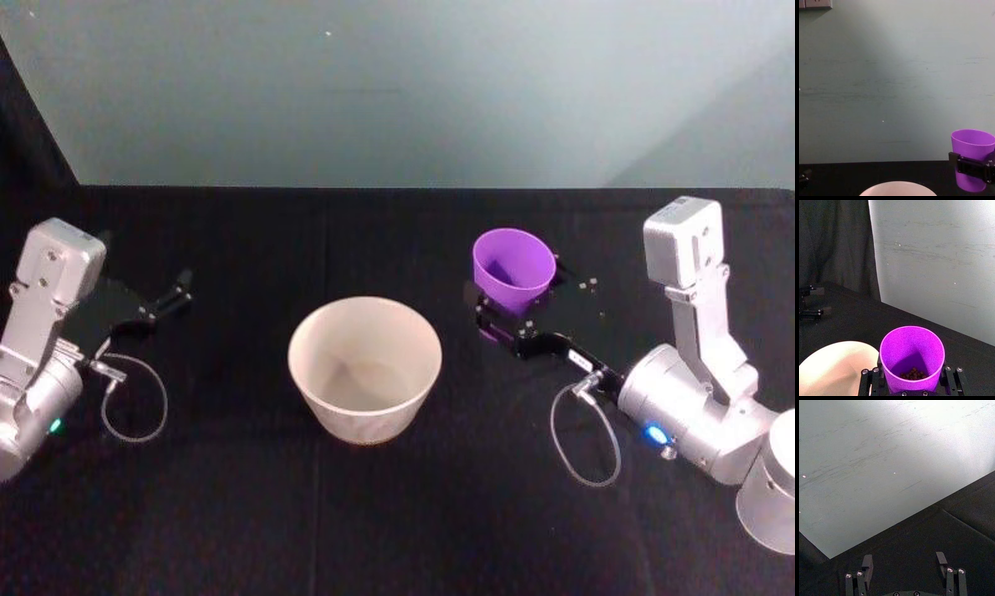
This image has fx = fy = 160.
Looking through the camera, the point at x=868, y=210 is about 82.2 centimeters away.
Seen from the camera, the cream bowl at x=836, y=345 lies at a depth of 30.1 centimeters.
In the comparison between the point at x=915, y=304 and the purple cup at x=912, y=357, the closer to the camera is the purple cup at x=912, y=357.
The distance from the camera to the point at x=885, y=343 comes out to 15.0 centimeters.
The vector from the purple cup at x=912, y=357 to the cream bowl at x=836, y=345 has a length of 18.6 centimeters.
